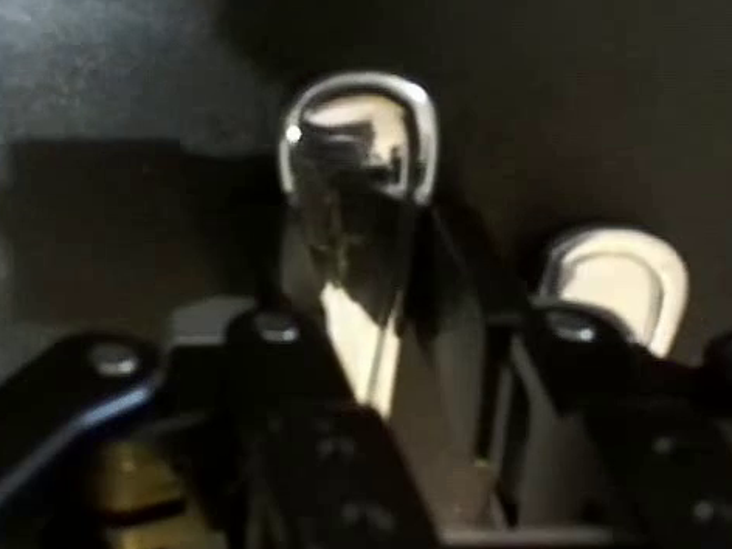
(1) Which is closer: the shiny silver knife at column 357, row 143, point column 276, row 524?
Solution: point column 276, row 524
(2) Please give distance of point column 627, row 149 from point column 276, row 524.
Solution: 10.2 centimeters
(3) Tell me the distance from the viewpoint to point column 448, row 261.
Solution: 15.6 centimeters
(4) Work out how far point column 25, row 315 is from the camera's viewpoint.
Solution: 17.0 centimeters
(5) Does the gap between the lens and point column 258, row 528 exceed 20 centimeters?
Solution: no
